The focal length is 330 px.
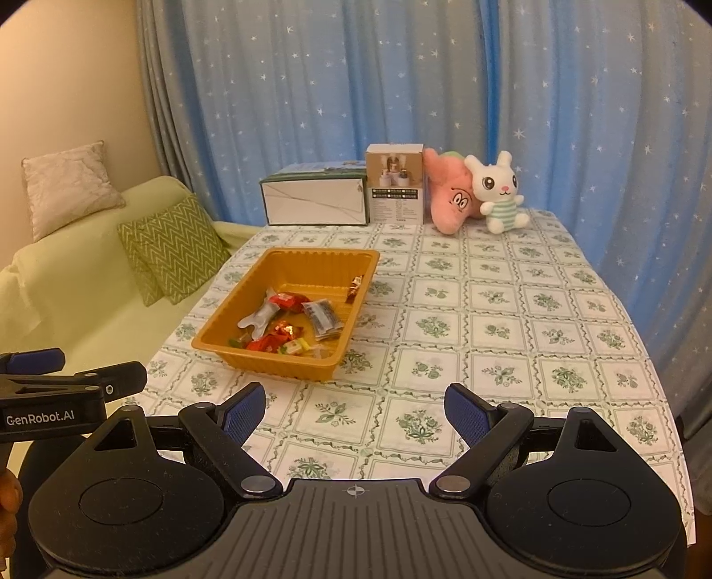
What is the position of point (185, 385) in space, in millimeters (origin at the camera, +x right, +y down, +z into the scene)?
(-247, 113, 435)

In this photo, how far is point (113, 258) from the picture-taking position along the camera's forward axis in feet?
3.66

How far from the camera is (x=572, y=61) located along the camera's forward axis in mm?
563

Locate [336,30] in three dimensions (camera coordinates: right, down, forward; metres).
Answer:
(-0.059, -0.896, 0.798)

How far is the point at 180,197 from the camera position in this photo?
134.3cm

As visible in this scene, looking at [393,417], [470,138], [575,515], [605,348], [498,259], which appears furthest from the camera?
[470,138]

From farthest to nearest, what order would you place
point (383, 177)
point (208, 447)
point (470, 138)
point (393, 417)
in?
point (470, 138) > point (383, 177) > point (393, 417) > point (208, 447)

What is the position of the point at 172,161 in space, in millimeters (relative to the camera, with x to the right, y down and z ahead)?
(-949, -769, 1428)

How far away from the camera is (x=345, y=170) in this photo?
0.79 meters

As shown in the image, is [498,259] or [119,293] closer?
[498,259]

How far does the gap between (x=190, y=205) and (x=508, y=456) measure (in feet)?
5.05

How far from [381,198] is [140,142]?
143.7 centimetres

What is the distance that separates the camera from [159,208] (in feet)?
4.09

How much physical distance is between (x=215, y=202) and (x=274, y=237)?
0.93 meters

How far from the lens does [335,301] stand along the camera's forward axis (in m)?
0.57

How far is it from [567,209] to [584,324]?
0.57 meters

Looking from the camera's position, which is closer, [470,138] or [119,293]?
[470,138]

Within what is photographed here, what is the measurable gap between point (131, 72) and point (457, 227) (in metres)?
1.76

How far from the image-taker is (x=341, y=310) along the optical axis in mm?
546

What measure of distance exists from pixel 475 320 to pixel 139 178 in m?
1.72

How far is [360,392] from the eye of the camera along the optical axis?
410 mm

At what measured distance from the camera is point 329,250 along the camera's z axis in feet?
1.91
